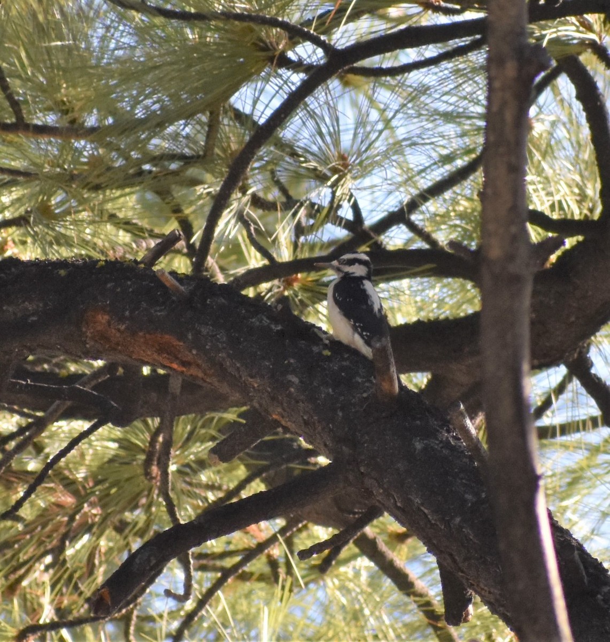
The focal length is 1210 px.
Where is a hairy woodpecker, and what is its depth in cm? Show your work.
Location: (355, 303)
Edge pixels: (345, 254), (365, 356)
Span in pixels = √((365 - 345)² + (356 - 254)²) = 104 px
Actual span ≈ 13.0 cm
Depth = focal length · actual span / span in pixels = 1210 · 13.0 / 104 = 151.2 cm
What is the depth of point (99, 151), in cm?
138.3
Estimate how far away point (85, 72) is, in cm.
130.5
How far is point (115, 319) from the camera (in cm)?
120.8
